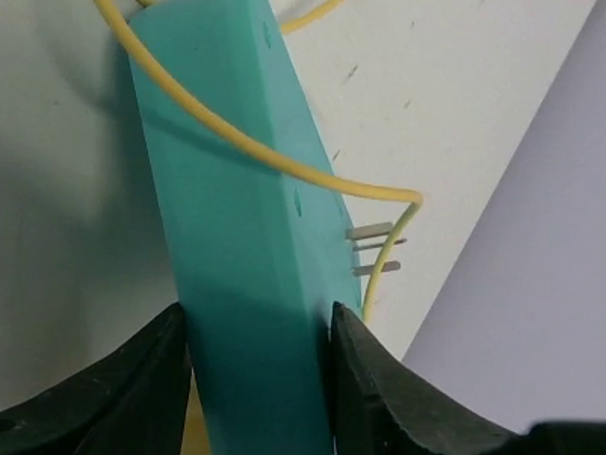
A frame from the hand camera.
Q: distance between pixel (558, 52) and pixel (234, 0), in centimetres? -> Approximately 42.1 cm
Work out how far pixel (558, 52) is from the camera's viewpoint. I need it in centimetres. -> Approximately 47.8 cm
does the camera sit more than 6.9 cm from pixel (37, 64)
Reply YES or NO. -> YES
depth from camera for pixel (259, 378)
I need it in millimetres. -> Approximately 131 mm
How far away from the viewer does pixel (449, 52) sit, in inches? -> Approximately 12.1 in
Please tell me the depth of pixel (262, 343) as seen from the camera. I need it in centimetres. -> Approximately 13.1 cm
